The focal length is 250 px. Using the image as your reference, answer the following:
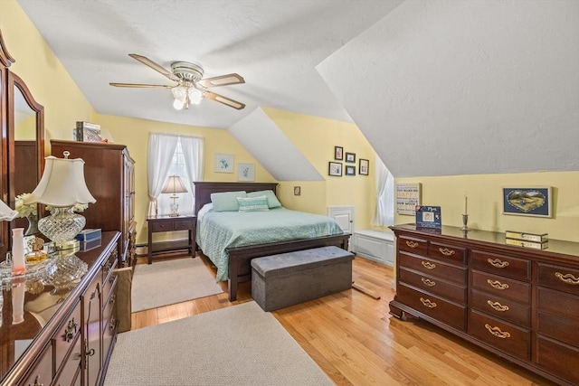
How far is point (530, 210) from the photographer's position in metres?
1.90

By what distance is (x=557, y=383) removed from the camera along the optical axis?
1.45 m

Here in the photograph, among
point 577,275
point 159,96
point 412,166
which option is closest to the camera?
point 577,275

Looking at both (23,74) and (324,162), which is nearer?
(23,74)

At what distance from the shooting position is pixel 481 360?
1.73 metres

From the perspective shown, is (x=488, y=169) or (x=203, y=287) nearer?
(x=488, y=169)

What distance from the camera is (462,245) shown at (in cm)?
184

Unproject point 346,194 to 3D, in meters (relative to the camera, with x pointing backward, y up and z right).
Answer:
(-4.36, -0.03, 0.99)

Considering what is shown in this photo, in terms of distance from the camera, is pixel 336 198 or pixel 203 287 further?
pixel 336 198

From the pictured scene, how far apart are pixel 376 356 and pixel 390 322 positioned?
20.5 inches

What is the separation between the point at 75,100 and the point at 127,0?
6.14 feet

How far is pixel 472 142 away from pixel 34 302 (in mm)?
2729

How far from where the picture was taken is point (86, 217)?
2068 millimetres

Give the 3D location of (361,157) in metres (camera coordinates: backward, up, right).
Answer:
(-4.53, 0.64, 1.31)

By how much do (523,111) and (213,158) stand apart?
13.9ft

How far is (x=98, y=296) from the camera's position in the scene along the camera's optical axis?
50.9 inches

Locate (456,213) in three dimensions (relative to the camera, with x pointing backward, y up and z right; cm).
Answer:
(-236, -20, 159)

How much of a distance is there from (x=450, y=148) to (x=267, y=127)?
2505mm

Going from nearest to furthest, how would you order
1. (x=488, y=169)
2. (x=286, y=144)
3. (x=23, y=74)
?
(x=23, y=74) → (x=488, y=169) → (x=286, y=144)

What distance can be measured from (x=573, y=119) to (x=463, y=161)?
73 cm

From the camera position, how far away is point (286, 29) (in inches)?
69.5

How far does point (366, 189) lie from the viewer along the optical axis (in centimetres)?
463

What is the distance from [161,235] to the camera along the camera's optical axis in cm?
419
